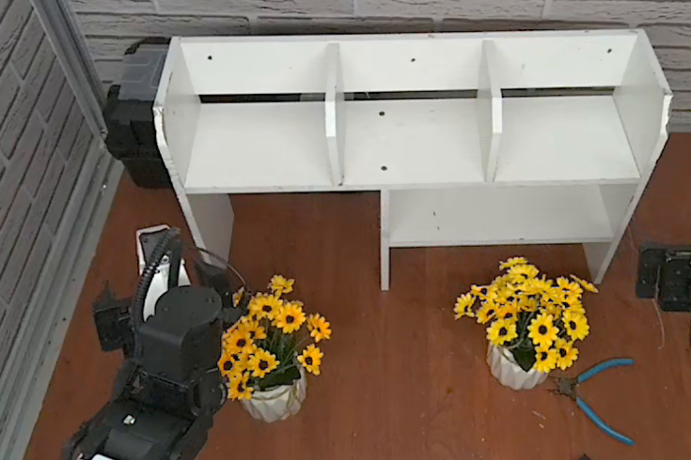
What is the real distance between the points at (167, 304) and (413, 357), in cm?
44.1
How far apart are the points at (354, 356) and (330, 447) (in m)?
0.129
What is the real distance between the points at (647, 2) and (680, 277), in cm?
55.7
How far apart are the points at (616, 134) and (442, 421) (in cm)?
44.1
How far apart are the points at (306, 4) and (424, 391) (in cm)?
62.7
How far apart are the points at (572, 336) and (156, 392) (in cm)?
46.6
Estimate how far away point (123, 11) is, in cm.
111.1
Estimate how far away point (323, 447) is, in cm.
87.6
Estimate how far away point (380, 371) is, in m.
0.944
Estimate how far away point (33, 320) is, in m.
1.040
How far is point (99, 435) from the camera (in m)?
0.563
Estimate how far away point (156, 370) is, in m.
0.588
